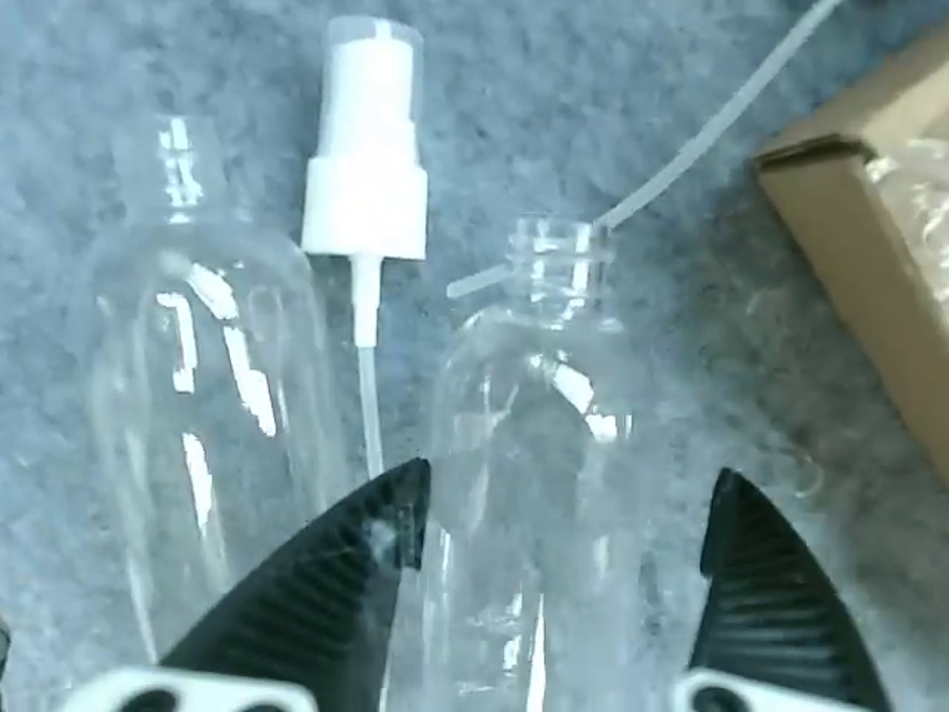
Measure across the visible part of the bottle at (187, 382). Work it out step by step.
Real span ≈ 5.3 cm
Edge pixels: (89, 402), (328, 355)
Span in the image = √((328 - 89)² + (402 - 355)²) = 244 px
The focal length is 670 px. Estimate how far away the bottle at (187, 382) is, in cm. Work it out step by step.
Depth = focal length × real span / span in the image = 670 × 5.3 / 244 = 14.6 cm
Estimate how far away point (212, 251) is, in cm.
13.7
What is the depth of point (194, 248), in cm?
13.7
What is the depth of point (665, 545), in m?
0.148
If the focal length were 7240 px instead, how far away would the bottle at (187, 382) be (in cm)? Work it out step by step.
Depth = focal length × real span / span in the image = 7240 × 5.3 / 244 = 157.3 cm
